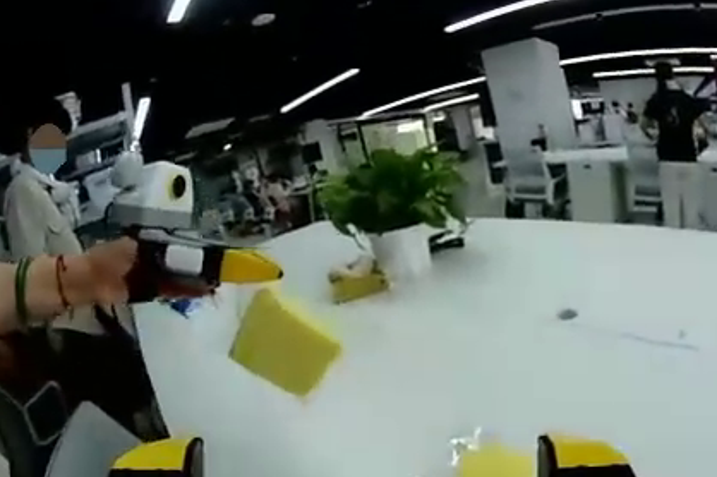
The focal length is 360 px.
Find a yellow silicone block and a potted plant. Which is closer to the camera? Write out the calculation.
Yellow silicone block: pixel (282, 344), depth ~ 29.5 cm
Potted plant: pixel (395, 194), depth ~ 80.6 cm
Compare the depths: 29.5 < 80.6
Closer: yellow silicone block
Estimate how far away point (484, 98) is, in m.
4.809
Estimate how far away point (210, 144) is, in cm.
514.8
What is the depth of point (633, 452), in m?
0.272
